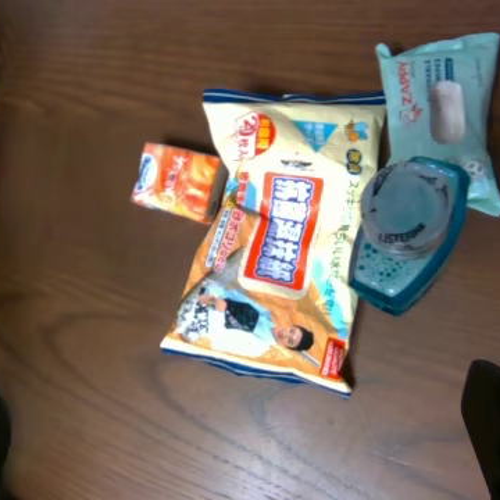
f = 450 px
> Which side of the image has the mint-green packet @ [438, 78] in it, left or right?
right
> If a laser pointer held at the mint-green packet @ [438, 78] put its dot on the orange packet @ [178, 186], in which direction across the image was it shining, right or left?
left
